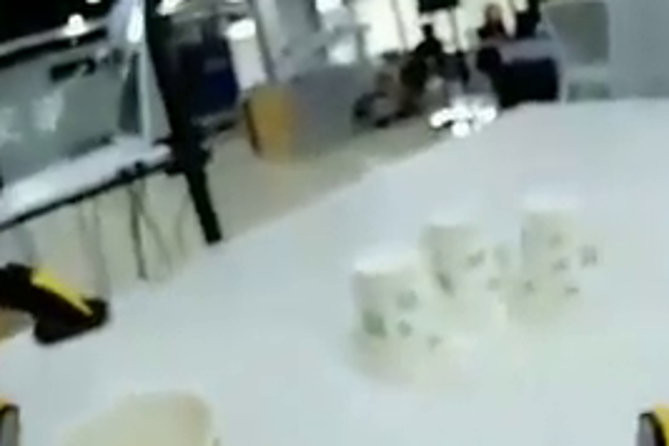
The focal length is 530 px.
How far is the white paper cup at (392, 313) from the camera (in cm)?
34.3
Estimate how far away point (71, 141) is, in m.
5.14
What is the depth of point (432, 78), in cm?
534.6
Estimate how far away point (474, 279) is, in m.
0.37
